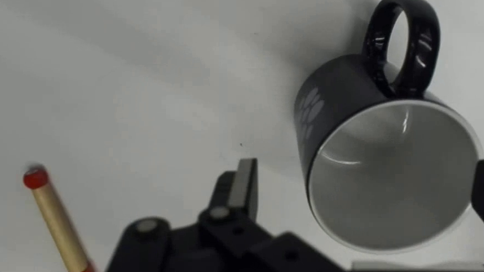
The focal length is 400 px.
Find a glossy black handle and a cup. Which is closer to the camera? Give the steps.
Glossy black handle: at (410, 83), depth: about 18.4 cm
Cup: at (391, 152), depth: about 28.2 cm
Comparison: 18.4 < 28.2
Closer to the camera: glossy black handle
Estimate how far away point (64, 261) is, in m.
0.293
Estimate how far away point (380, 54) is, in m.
0.226
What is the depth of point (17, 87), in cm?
25.7
